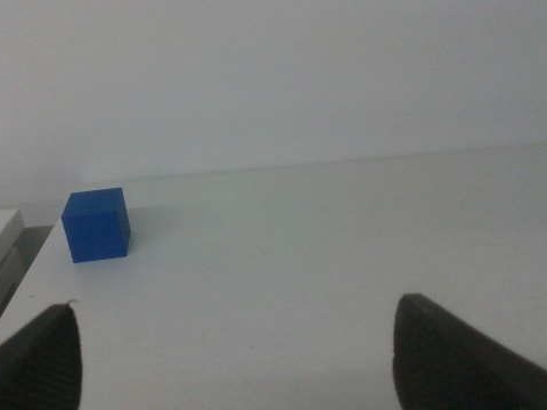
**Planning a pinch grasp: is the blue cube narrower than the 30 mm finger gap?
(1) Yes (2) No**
2

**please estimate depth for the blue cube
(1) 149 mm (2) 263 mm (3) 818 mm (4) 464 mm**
4

